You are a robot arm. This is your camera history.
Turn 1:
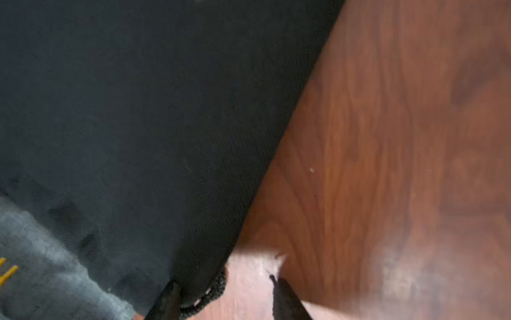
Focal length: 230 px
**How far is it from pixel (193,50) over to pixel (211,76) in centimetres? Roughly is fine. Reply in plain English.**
Around 1 cm, point to point.

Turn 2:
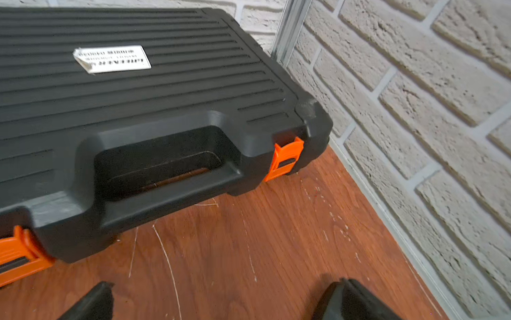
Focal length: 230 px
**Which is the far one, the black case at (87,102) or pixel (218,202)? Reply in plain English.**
Pixel (218,202).

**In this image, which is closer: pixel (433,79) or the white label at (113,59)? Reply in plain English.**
the white label at (113,59)

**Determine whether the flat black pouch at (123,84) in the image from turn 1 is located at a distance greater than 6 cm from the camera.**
Yes

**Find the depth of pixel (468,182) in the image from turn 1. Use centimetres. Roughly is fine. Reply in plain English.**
Around 7 cm.

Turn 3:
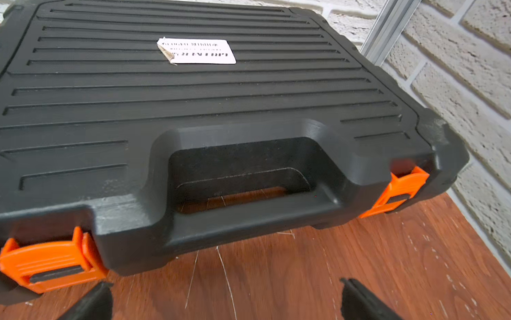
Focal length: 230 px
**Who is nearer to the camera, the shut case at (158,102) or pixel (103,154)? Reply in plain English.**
Should be pixel (103,154).

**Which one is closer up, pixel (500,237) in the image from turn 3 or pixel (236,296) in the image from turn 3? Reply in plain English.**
It's pixel (236,296) in the image from turn 3.

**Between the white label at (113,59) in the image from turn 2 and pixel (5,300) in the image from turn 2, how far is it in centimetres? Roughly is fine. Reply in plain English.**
Estimated: 19 cm.

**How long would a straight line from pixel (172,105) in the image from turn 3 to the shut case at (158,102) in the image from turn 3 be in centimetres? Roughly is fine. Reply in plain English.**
About 1 cm apart.

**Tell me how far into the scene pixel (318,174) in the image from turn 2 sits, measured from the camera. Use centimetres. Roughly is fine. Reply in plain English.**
Depth: 30 cm.

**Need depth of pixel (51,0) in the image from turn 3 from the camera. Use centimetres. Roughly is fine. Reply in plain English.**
Its depth is about 20 cm.

